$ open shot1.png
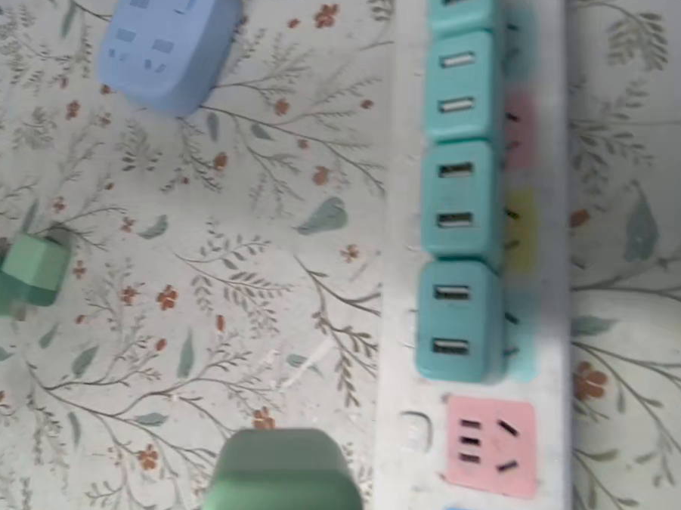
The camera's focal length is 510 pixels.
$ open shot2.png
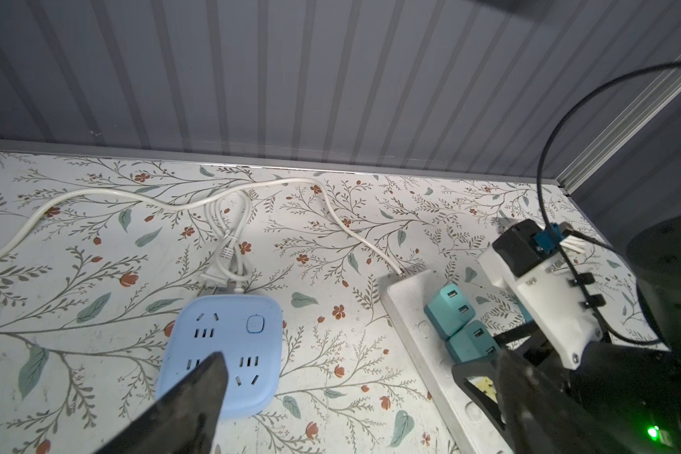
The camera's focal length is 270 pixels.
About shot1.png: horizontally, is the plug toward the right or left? right
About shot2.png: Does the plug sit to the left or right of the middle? right
